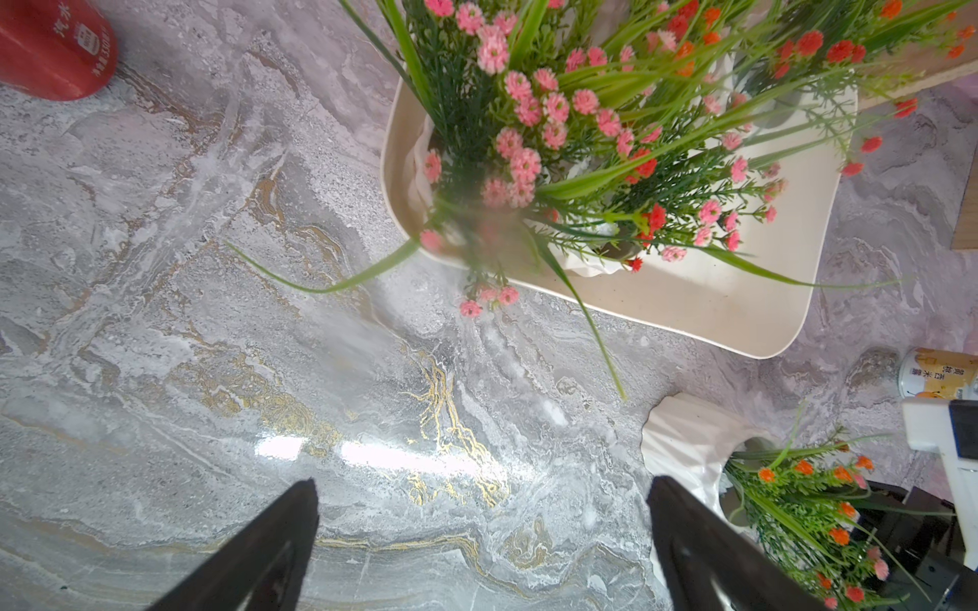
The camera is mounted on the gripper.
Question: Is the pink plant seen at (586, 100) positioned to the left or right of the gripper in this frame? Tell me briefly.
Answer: Relative to the end effector, the pink plant seen at (586, 100) falls on the right.

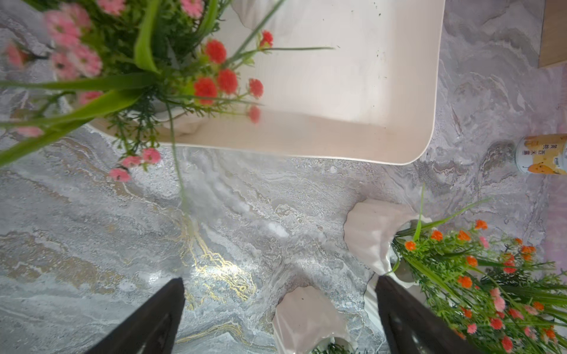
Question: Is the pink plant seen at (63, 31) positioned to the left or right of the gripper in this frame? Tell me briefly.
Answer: Relative to the end effector, the pink plant seen at (63, 31) falls on the left.

